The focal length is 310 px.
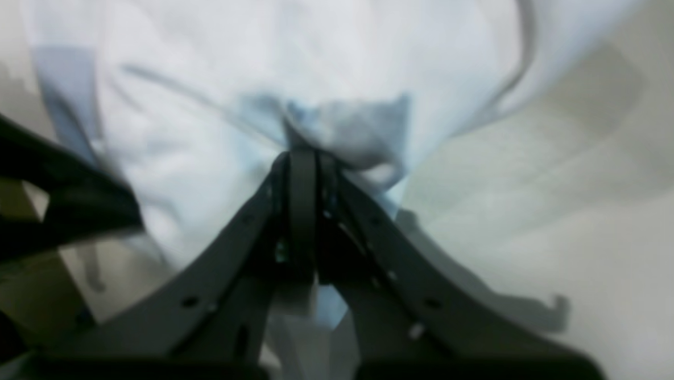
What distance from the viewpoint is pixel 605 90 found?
11.2 cm

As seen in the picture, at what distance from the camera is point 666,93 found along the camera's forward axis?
107mm

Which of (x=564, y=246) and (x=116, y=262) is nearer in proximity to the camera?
(x=564, y=246)

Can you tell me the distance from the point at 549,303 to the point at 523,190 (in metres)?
0.05

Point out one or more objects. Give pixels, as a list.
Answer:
- T-shirt (284,72)

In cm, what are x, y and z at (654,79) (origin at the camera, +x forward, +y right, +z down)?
(10.7, 10.9, -3.8)

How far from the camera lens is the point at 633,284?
113mm

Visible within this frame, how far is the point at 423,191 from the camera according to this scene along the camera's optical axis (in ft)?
0.43

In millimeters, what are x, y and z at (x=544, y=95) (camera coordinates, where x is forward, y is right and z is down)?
(117, 77, -35)

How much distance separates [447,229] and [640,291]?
69 mm

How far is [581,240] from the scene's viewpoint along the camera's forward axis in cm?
11.7

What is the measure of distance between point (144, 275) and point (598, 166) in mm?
236

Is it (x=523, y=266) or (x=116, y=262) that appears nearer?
(x=523, y=266)

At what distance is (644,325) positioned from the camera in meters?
0.11

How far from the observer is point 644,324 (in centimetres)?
11.3

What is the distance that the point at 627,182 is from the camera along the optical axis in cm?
11.2

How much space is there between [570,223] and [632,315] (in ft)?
0.13
